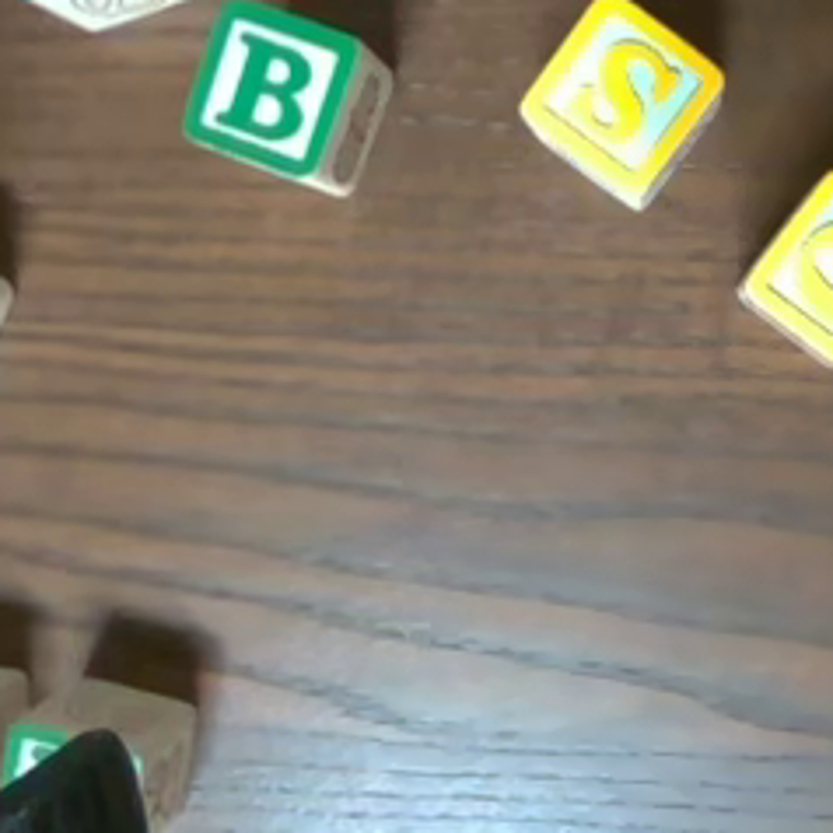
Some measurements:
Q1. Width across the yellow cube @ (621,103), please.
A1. I'd estimate 3.1 cm.

